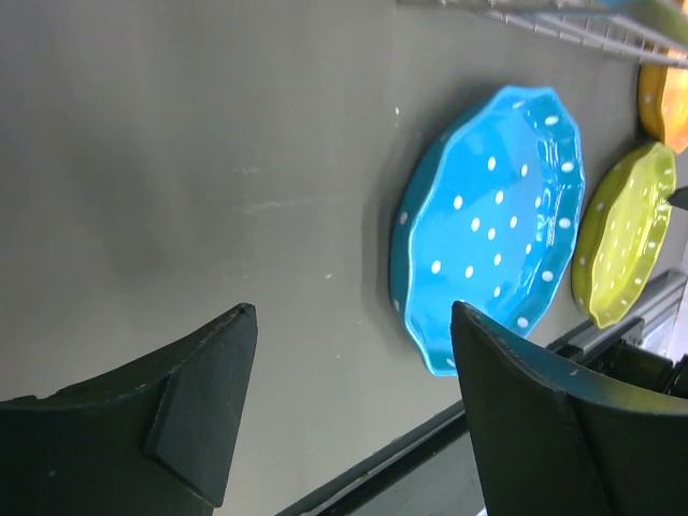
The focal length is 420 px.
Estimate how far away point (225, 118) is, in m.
0.164
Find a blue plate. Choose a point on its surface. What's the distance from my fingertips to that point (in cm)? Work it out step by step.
Where the fingertips would meet: at (352, 312), depth ≈ 14.9 cm
Blue plate: at (486, 228), depth ≈ 28.2 cm
Forward = object depth − fingertip depth = 28.2 − 14.9 = 13.3 cm
Right of the fingertips ≈ 9.1 cm
Down from the fingertips ≈ -3.9 cm
Distance = √(forward² + right² + down²) = √(13.3² + 9.1² + (-3.9)²) = 16.6 cm
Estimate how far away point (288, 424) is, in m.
0.231
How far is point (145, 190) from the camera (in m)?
0.153
